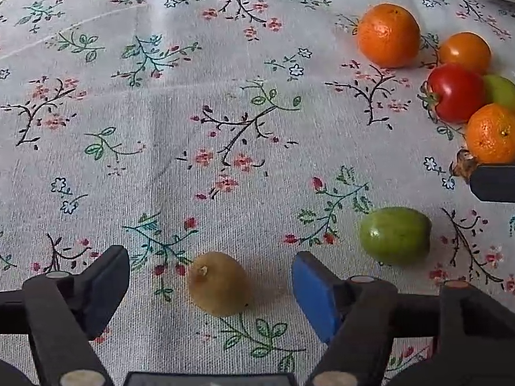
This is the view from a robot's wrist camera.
<question>Report the depth value at the small yellowish round fruit at 217,282. (Unit: cm)</question>
<answer>16.4 cm</answer>
<question>Report the depth value at the floral cloth at 157,80. (Unit: cm)</question>
<answer>25.5 cm</answer>
<question>Report the depth value at the green fruit at 393,233. (Unit: cm)</question>
<answer>17.1 cm</answer>
<question>open gripper how much for the small yellowish round fruit at 217,282 (cm)?</question>
<answer>2.6 cm</answer>
